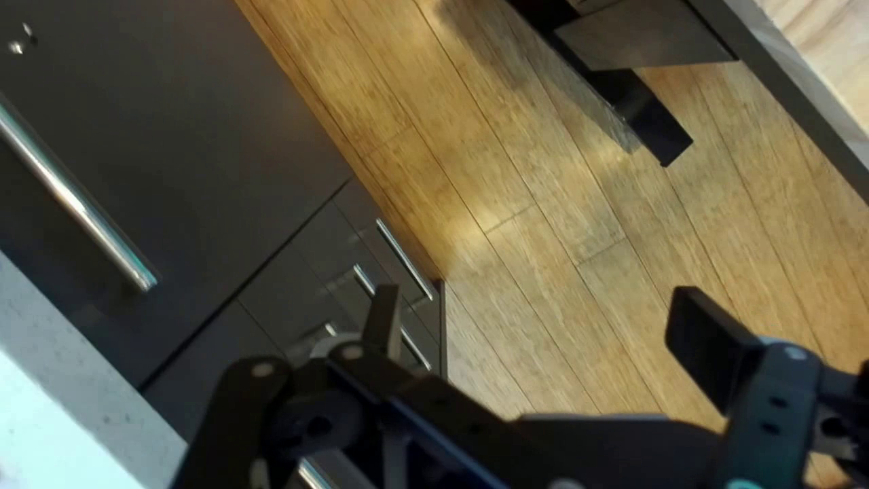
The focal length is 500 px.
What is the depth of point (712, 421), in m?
1.298
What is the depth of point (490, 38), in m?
1.024
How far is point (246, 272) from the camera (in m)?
0.441
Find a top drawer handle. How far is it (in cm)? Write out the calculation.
Position in the image: (421, 280)
Opposite edges: (376, 220), (433, 298)
Apparent size = √((433 - 376)² + (298 - 220)²) = 97 px
Real size ≈ 17.2 cm
Depth = focal length · real size / apparent size = 500 · 17.2 / 97 = 88.7 cm
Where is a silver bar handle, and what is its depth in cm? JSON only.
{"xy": [363, 279], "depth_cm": 61.4}
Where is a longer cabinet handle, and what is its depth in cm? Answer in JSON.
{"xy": [41, 164], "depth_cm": 25.7}
